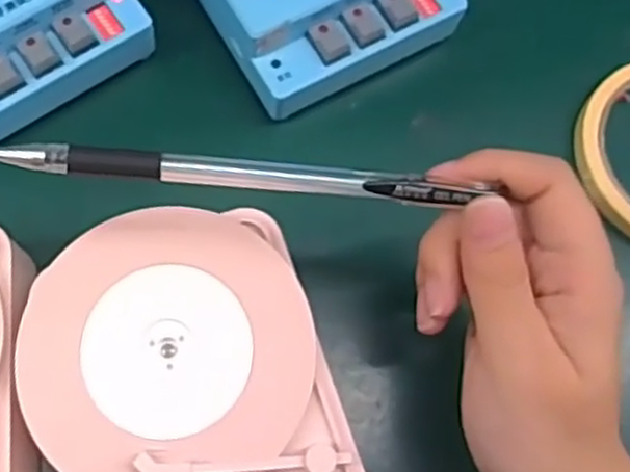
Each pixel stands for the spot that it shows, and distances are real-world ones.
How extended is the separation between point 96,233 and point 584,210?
0.167 m

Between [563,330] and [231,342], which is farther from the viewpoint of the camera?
[231,342]

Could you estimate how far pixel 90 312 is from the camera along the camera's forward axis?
0.273 m

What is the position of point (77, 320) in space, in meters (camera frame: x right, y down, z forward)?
(-0.083, 0.030, 0.272)

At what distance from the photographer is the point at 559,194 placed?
0.248 meters

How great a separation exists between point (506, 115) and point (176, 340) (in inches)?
7.47

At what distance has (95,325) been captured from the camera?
272 mm

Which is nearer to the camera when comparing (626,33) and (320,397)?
(320,397)

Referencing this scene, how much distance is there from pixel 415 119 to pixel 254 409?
15.7cm

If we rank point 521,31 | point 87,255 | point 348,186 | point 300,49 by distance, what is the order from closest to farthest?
point 348,186, point 87,255, point 300,49, point 521,31

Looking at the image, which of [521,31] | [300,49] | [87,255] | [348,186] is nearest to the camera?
[348,186]

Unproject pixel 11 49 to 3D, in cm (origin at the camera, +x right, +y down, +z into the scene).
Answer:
(-12.8, -7.8, 31.4)

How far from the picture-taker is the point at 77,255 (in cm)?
27.7

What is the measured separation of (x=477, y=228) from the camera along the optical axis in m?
0.246

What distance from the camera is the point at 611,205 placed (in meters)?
0.349

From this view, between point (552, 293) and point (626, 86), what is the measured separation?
0.532 feet

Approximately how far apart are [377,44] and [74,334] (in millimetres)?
176

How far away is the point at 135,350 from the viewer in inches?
10.74

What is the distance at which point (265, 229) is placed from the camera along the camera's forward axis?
0.963ft

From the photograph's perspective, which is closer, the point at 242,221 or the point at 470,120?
the point at 242,221

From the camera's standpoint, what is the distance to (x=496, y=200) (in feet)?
0.798

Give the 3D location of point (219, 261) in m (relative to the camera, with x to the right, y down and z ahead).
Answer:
(-0.035, 0.009, 0.284)

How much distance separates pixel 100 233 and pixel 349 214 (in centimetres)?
12.6
